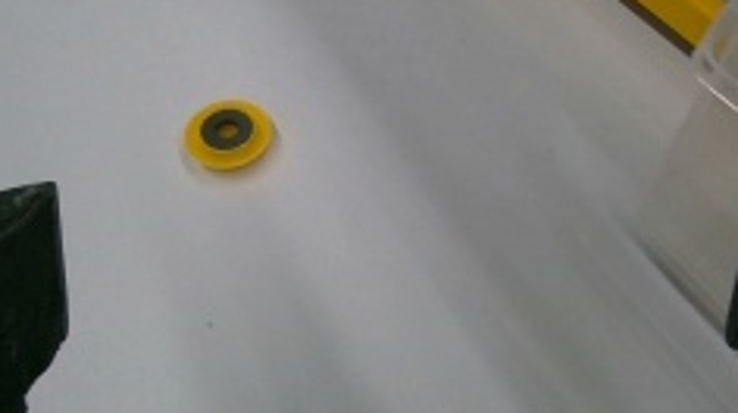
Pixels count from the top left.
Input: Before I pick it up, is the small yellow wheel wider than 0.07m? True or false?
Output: false
